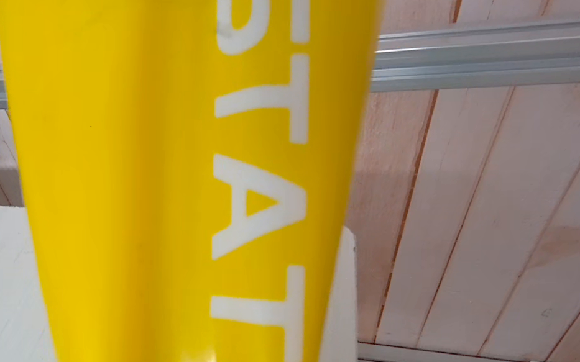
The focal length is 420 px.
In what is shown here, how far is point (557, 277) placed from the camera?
50.7 centimetres

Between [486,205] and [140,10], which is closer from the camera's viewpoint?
[140,10]

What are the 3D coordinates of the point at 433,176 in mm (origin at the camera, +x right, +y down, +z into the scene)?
(123, -1, 439)

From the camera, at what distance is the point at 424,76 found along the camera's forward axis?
0.340 metres

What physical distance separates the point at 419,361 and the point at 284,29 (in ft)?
1.928

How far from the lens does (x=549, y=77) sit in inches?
13.37

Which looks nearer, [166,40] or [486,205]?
[166,40]

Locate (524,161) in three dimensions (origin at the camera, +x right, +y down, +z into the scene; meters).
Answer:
(0.188, -0.011, 0.427)

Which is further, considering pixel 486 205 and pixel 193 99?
pixel 486 205

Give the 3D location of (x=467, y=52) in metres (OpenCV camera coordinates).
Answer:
(0.108, -0.076, 0.331)

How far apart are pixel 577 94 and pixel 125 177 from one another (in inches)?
16.08

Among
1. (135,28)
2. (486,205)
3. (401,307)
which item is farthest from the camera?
(401,307)

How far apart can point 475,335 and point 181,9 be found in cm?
59.9

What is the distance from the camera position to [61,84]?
0.057 m

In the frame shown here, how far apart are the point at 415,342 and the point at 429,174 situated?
0.840 feet

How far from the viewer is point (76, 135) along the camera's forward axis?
0.056 metres

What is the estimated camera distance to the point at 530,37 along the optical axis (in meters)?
0.330

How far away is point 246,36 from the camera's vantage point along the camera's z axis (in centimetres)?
5.9

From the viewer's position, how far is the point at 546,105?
0.397 metres

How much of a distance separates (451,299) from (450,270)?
0.161 feet

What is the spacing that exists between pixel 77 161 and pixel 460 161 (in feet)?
1.348

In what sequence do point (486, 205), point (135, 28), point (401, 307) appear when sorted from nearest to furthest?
1. point (135, 28)
2. point (486, 205)
3. point (401, 307)

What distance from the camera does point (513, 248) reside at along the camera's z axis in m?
0.486
